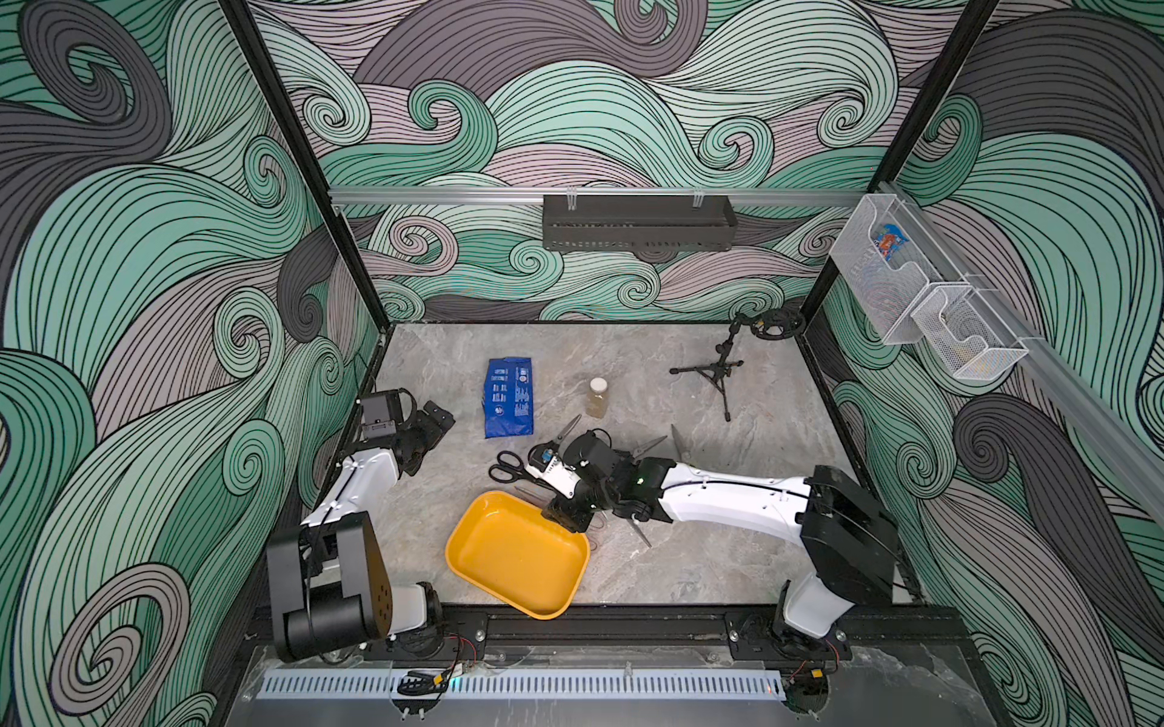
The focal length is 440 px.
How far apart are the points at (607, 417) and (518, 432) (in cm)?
21.1
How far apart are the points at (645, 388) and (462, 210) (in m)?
0.609
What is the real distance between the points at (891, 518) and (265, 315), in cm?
100.0
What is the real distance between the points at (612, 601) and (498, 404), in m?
0.473
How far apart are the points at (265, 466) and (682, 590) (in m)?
0.792
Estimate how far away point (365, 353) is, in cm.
119.6
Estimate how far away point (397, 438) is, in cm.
67.3
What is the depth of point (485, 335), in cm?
122.3
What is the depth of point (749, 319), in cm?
92.0
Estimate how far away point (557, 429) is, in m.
1.021
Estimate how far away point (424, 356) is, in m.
1.163
